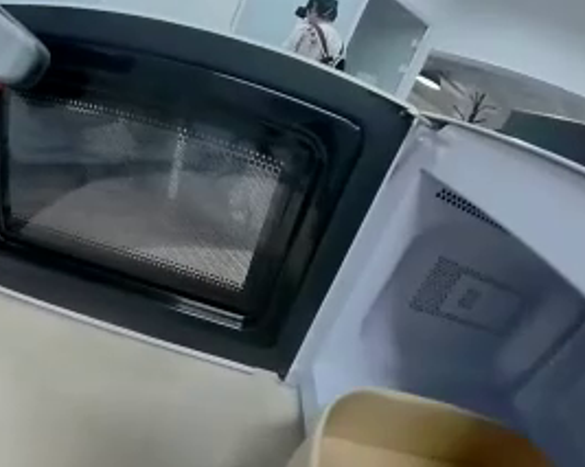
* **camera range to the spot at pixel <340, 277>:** 242 millimeters
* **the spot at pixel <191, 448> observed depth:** 212 millimeters
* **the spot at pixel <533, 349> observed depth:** 294 millimeters
